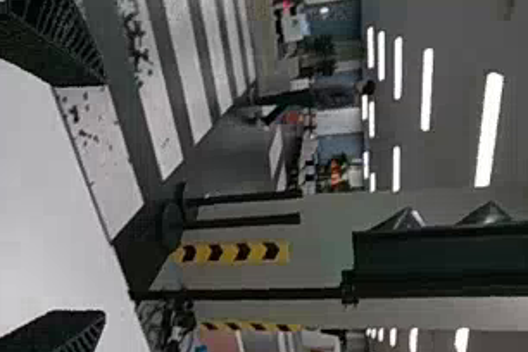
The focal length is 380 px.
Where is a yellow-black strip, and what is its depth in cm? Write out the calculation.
Position in the image: (257, 252)
Endpoints: (173, 255), (288, 251)
Span in pixels = √((288 − 173)² + (255 − 251)²) = 115 px
True span ≈ 79.3 cm
Distance from the camera = focal length × true span ÷ span in pixels = 380 × 79.3 ÷ 115 = 262.0 cm
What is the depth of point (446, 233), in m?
1.514
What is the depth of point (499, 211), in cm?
165.8
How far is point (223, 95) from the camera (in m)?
4.060
